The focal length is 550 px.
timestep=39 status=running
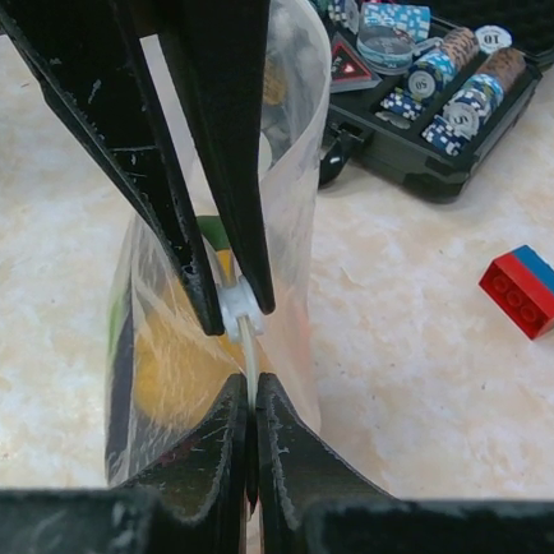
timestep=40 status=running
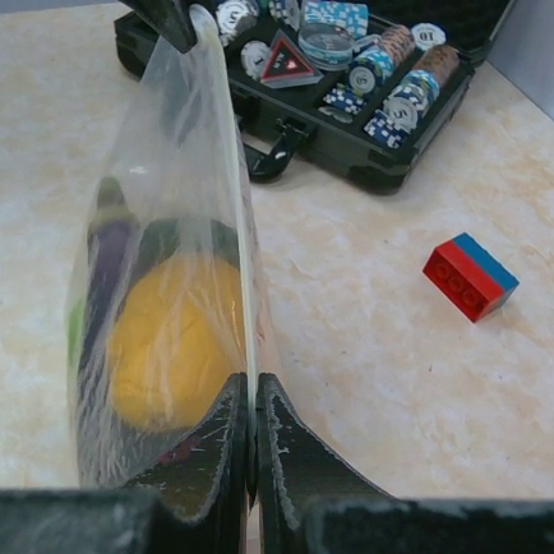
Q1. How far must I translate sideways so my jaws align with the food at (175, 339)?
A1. left 34 millimeters

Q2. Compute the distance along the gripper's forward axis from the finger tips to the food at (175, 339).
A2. 56 millimeters

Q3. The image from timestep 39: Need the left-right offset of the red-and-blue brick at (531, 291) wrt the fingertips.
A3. right 205 millimeters

